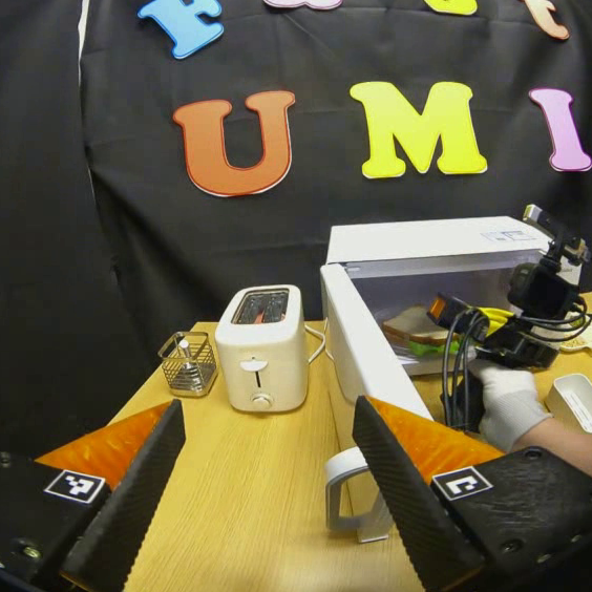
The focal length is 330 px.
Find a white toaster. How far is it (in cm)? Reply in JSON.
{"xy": [261, 335], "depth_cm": 44.5}
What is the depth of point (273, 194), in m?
0.813
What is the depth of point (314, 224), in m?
0.826
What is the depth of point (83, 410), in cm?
72.4
